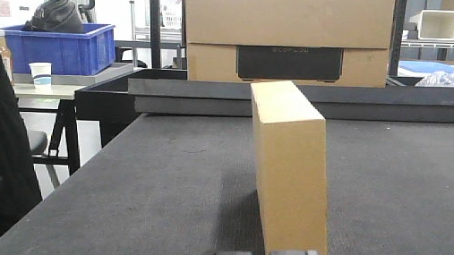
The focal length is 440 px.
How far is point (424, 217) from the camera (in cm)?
55.3
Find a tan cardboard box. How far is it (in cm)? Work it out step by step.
Location: (304, 34)
Edges: (185, 30), (390, 37)
Size in pixels = sqrt((390 - 185)^2 + (37 - 30)^2) = 205 px
Actual size: about 46.4 cm
Distance from the camera = focal length * actual size / size in pixels = 440 * 46.4 / 205 = 99.6 cm
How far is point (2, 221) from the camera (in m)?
1.03
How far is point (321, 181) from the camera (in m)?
0.39
